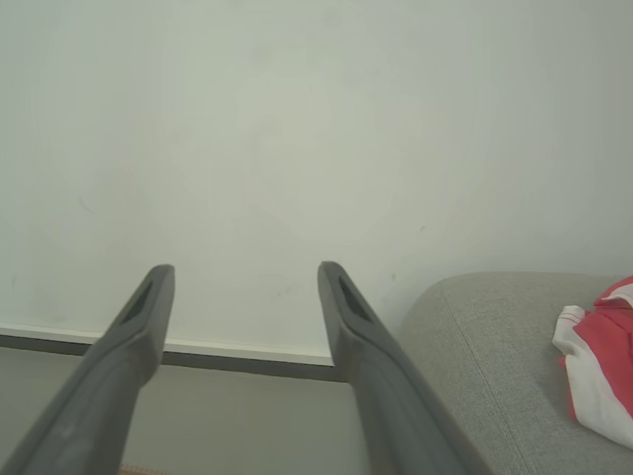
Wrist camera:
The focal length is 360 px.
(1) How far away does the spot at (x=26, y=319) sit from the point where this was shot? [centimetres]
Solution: Close to 67.9 cm.
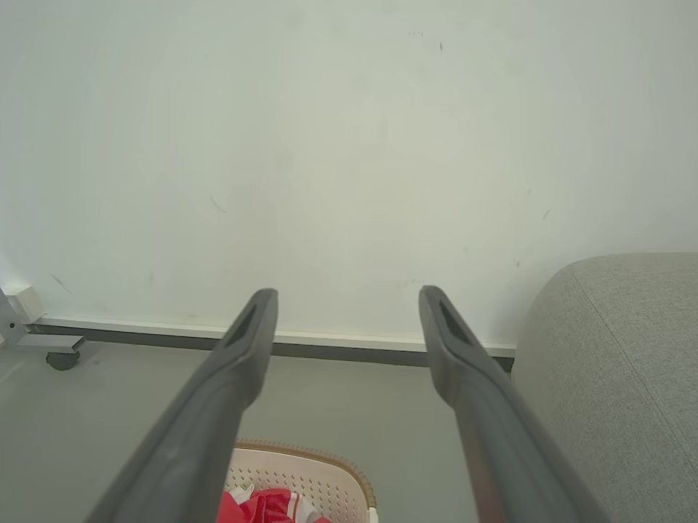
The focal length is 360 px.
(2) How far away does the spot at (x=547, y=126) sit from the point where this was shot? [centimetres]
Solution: Close to 51.1 cm.
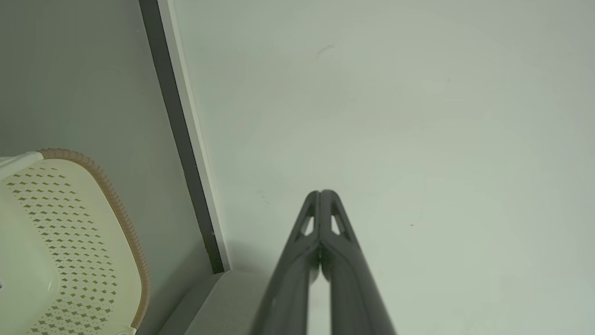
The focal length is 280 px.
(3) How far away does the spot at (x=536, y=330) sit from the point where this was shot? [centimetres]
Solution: Close to 35.0 cm.
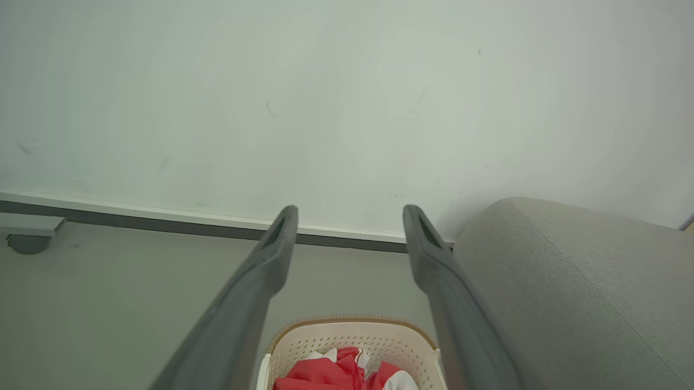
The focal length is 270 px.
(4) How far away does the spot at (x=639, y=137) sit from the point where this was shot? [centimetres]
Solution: Close to 74.8 cm.
